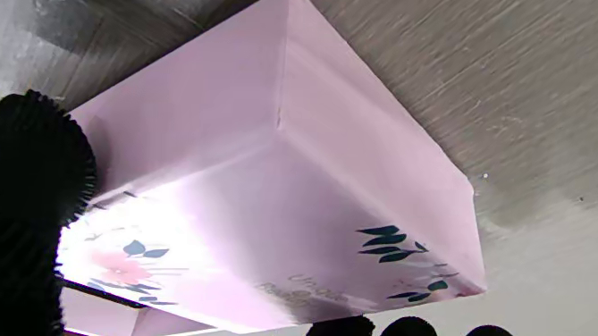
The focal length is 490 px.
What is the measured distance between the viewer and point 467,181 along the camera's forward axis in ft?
0.436

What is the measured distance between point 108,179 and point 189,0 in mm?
37

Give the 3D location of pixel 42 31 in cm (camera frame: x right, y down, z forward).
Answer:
(-5.4, -2.9, 10.5)

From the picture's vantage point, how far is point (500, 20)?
0.302ft

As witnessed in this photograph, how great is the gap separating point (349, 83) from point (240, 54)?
0.022 metres

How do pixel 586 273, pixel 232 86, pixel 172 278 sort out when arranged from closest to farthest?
1. pixel 232 86
2. pixel 172 278
3. pixel 586 273

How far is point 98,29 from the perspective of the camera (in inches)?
4.05

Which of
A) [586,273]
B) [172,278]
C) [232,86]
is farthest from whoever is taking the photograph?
[586,273]

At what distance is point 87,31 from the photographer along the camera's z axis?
0.340ft

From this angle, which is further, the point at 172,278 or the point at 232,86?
the point at 172,278

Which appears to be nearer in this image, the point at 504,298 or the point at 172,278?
the point at 172,278

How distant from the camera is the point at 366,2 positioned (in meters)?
0.091

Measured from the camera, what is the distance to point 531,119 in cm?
11.8

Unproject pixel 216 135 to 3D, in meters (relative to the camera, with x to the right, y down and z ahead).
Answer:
(-0.012, -0.005, 0.075)

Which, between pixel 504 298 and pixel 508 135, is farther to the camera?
pixel 504 298

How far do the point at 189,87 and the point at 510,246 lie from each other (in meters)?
0.149

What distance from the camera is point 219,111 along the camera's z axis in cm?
7.8

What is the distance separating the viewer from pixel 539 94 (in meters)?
0.110

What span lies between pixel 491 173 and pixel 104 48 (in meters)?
0.108

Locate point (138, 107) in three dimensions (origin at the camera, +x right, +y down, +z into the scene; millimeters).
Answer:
(-31, -12, 97)

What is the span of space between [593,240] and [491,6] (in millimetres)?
128

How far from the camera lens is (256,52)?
0.262 ft

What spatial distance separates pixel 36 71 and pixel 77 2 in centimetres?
2.7
